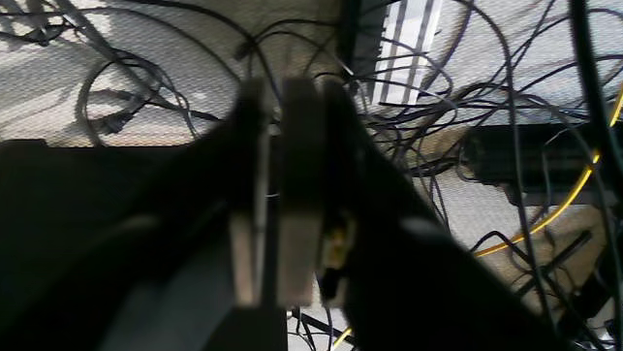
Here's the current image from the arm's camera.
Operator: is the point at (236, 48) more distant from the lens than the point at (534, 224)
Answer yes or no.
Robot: no
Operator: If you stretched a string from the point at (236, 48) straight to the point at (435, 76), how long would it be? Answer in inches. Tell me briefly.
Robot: Looks like 11.9 in.
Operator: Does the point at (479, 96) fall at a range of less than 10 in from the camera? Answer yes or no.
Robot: no
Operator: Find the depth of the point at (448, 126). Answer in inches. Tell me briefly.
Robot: 34.5 in, roughly.
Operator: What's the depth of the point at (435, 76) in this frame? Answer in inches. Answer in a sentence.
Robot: I'd say 31.6 in.
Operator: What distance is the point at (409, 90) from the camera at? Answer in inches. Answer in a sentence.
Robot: It's 31.8 in away.
